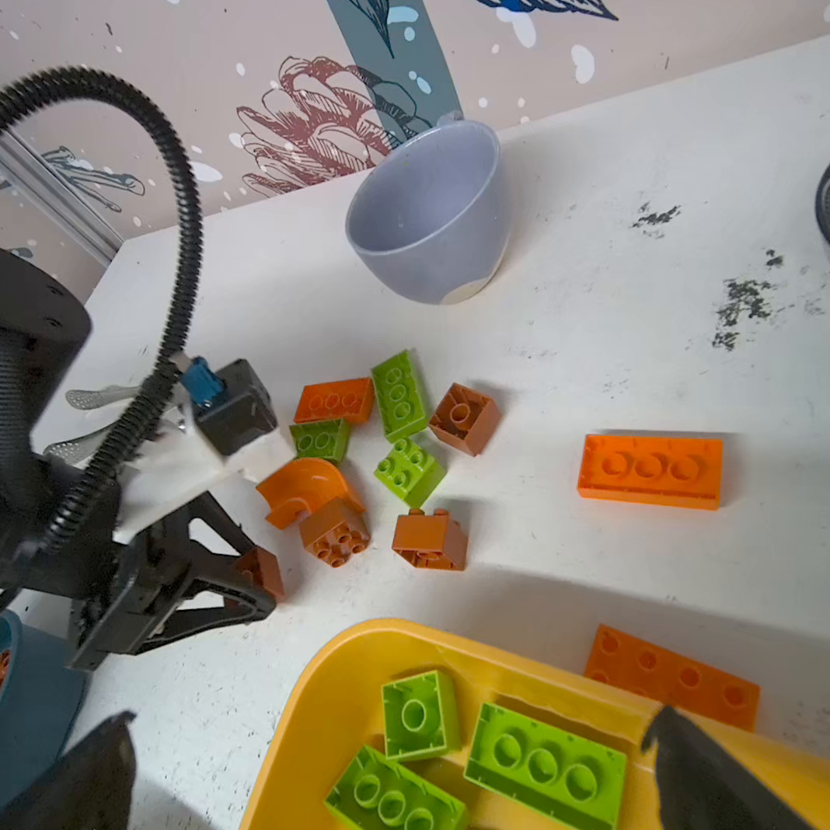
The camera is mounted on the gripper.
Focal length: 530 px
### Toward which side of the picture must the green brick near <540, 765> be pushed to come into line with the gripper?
left

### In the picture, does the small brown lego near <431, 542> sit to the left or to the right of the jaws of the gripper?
right

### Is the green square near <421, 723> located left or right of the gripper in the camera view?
right

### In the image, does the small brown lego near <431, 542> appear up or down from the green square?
up

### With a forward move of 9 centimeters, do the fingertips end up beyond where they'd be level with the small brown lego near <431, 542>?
no

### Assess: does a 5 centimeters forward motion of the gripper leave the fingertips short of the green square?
yes

